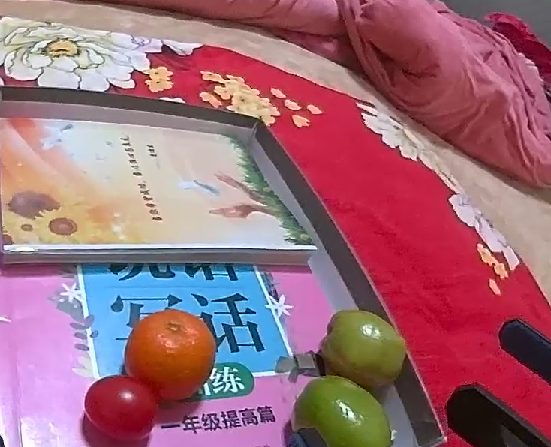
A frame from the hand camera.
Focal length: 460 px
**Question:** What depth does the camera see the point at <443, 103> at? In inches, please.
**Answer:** approximately 27.9 inches

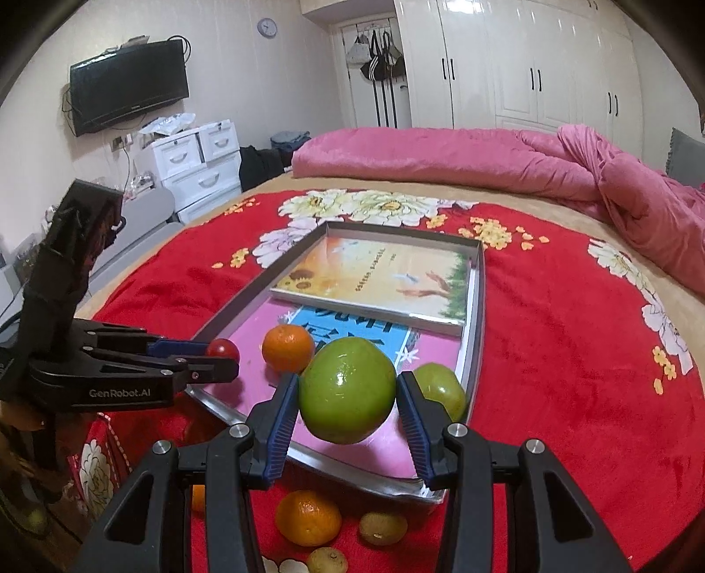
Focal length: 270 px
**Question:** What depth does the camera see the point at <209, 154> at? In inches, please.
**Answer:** approximately 46.2 inches

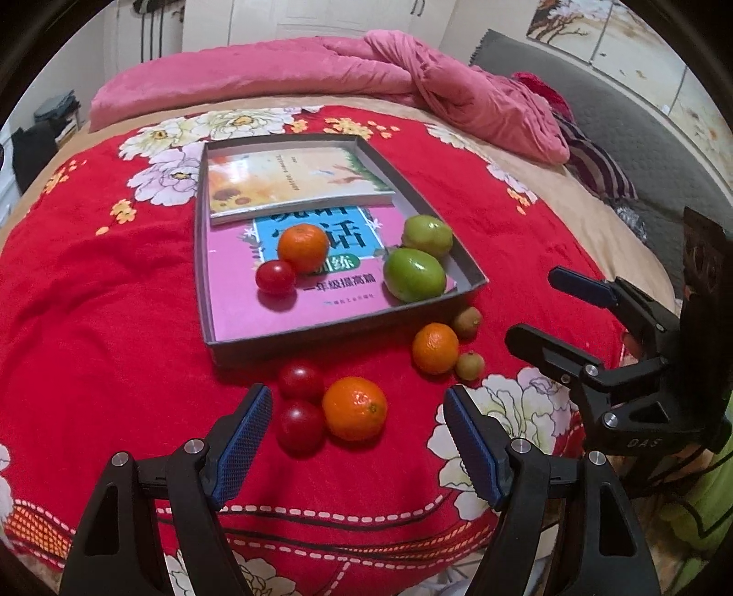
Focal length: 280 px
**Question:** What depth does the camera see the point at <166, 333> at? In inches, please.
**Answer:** approximately 6.7 inches

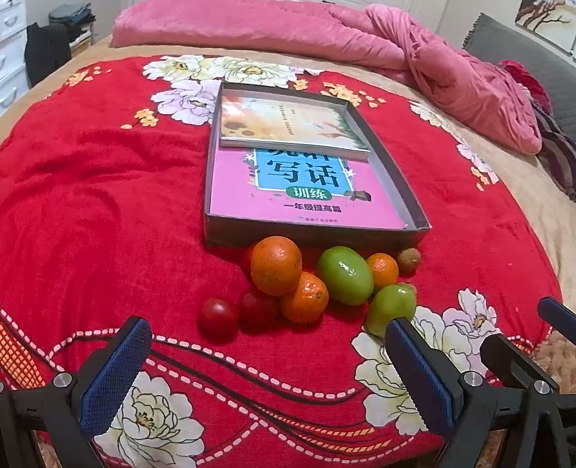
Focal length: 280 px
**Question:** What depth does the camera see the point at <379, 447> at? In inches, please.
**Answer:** approximately 6.8 inches

